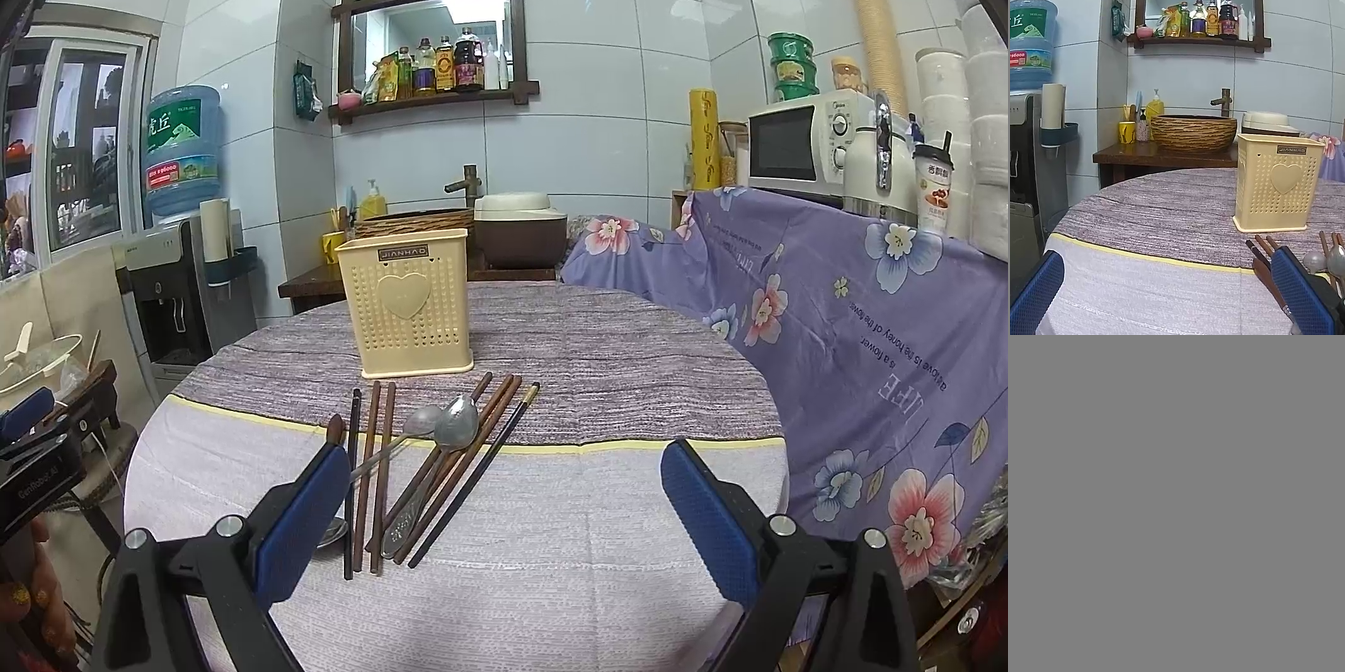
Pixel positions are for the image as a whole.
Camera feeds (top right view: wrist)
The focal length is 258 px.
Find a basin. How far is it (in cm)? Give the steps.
Location: (1194, 132)
Endpoints: (1192, 153), (1193, 115)
Size in pixels = √((1193 - 1192)² + (153 - 115)²) = 38 px
Physical size ≈ 15.0 cm
Distance = focal length × physical size / size in pixels = 258 × 15.0 / 38 = 101.8 cm
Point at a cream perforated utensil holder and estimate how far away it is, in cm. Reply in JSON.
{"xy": [1277, 184], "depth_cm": 38.5}
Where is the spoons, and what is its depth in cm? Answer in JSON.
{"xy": [1337, 260], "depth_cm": 27.7}
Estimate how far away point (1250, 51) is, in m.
1.249
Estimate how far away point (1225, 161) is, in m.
0.952
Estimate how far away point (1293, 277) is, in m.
0.084
